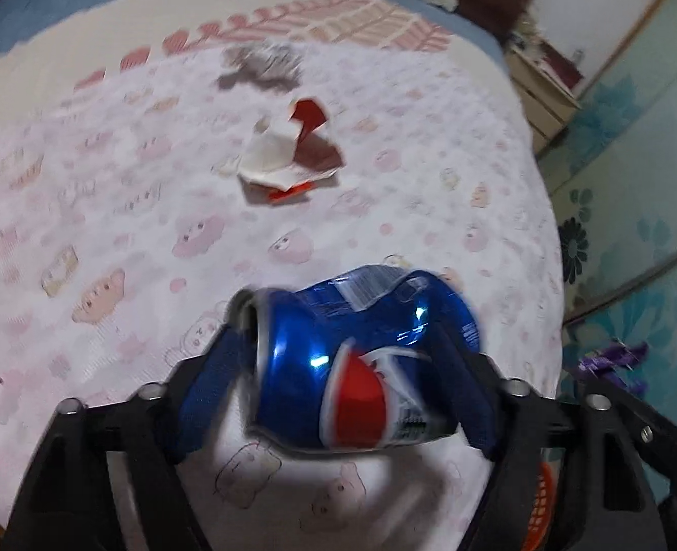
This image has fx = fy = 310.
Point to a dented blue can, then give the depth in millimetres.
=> (358, 357), 102mm
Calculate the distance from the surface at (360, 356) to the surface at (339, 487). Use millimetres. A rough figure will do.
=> about 65mm
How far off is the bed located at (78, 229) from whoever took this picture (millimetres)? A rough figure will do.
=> about 135mm
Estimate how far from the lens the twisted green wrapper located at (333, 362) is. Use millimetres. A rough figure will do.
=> not in the image
